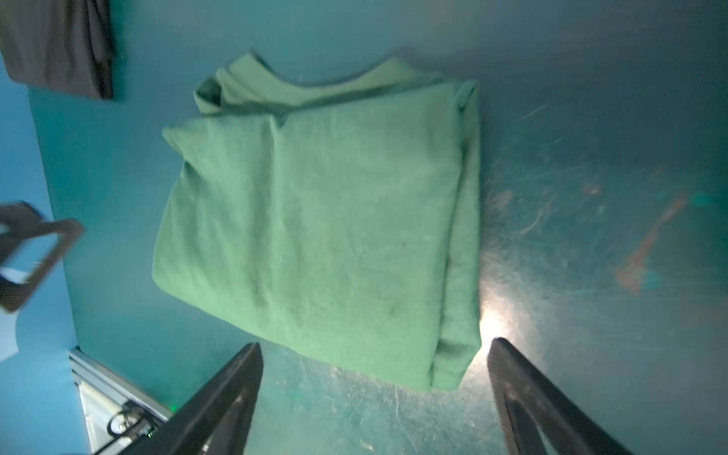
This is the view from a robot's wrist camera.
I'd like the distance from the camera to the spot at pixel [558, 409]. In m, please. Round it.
0.06 meters
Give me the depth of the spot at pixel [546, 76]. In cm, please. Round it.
15 centimeters
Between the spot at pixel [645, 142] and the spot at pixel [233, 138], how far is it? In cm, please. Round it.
27 centimeters
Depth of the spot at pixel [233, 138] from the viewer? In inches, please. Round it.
8 inches
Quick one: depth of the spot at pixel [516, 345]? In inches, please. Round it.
7 inches
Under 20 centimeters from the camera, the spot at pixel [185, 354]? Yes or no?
no
